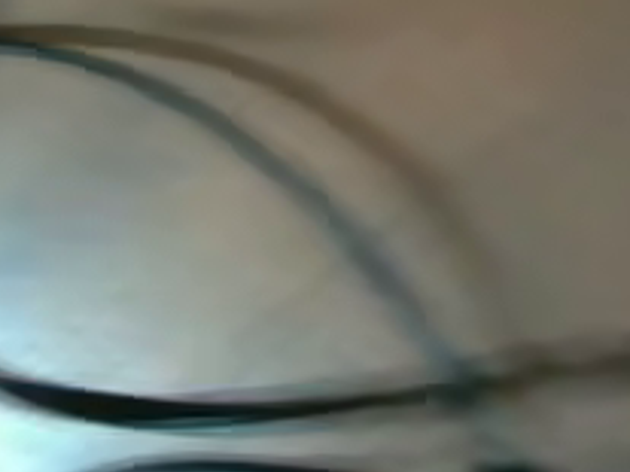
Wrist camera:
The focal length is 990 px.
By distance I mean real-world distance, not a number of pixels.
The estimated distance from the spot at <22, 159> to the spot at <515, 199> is 99 mm.
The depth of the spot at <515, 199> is 184 mm.
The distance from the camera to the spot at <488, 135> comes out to 183 mm.
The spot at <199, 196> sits 197 mm from the camera.
